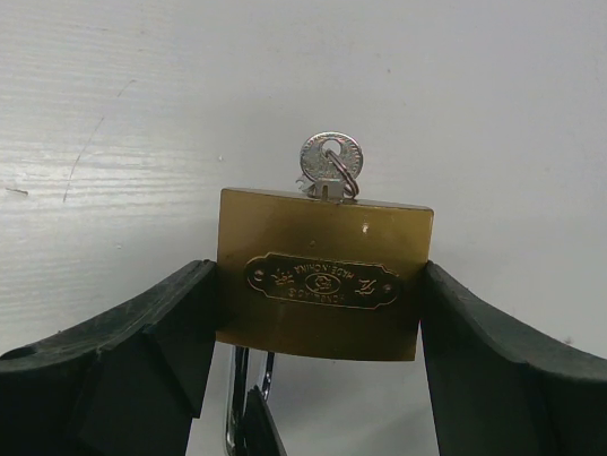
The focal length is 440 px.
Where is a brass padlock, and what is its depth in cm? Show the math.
Position in the image: (320, 266)
Edge pixels: (218, 237), (428, 251)
Size in pixels = √((428 - 218)² + (251 - 237)²) = 210 px
Real size ≈ 6.6 cm
Depth = focal length · real size / size in pixels = 440 · 6.6 / 210 = 13.8 cm
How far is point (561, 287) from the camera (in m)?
0.330
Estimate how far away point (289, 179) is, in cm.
25.3
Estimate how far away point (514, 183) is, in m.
0.314
